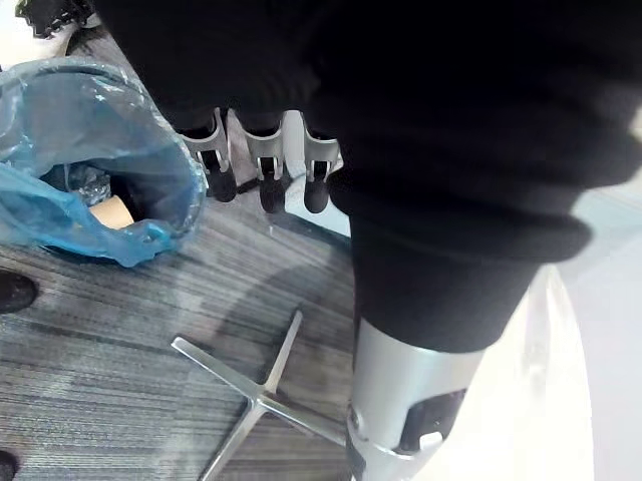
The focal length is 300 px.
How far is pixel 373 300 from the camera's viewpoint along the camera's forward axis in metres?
0.076

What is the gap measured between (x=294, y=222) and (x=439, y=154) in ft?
2.598

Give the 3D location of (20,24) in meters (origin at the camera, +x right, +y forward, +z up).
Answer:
(-0.499, 0.475, 0.371)

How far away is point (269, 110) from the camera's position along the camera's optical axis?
7.5 centimetres

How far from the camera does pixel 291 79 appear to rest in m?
0.062

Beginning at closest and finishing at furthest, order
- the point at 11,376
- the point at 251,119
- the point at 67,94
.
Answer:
the point at 251,119, the point at 67,94, the point at 11,376

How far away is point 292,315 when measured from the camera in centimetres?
80.9

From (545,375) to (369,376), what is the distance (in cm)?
34.2

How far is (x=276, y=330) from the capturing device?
0.775 meters

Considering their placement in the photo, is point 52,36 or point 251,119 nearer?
point 251,119

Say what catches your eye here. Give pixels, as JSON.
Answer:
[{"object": "small bin", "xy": [95, 166]}]

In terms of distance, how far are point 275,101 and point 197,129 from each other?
0.062 m

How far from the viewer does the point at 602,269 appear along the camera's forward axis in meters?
0.711

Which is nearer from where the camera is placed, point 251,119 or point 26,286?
point 251,119

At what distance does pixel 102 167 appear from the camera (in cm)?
51.6

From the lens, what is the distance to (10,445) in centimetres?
45.2

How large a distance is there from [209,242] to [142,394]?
32.2cm

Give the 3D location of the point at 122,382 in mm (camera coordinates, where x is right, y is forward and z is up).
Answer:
(-374, 557, -242)
